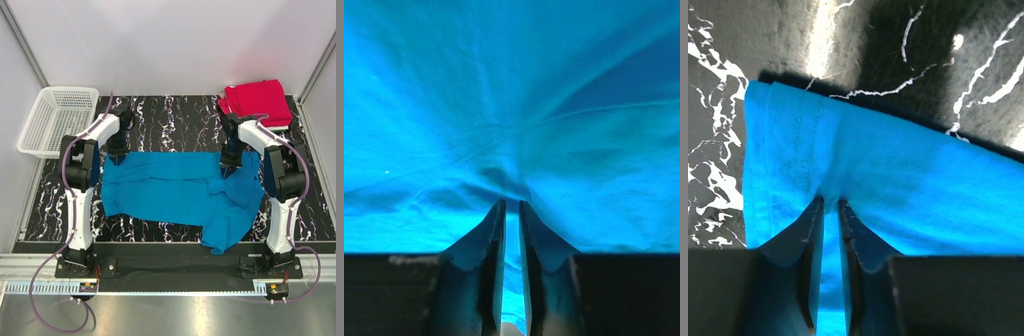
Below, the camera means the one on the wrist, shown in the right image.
### Estimate how far from the lens the blue t-shirt at column 924, row 189 is. Measure in millimetres.
129 millimetres.

### Can you estimate how far the blue t-shirt at column 924, row 189 is from the spot at pixel column 731, row 310 (millimetres)?
110 millimetres.

### Distance between the spot at pixel column 771, row 129 and the spot at pixel column 726, row 128 please
Measure in millimetres.
28 millimetres.

### How long would a straight line from the spot at pixel column 819, row 115 to the spot at pixel column 816, row 256 be (millimetres)?
57 millimetres.

### nearer the camera? the spot at pixel column 731, row 310 or the spot at pixel column 819, row 115
The spot at pixel column 731, row 310.

### I want to know how far the spot at pixel column 1017, row 18 is from the spot at pixel column 972, row 117. Measure in millimetres.
34 millimetres.

### which is nearer, the spot at pixel column 816, row 256 or the spot at pixel column 726, row 128
The spot at pixel column 816, row 256.

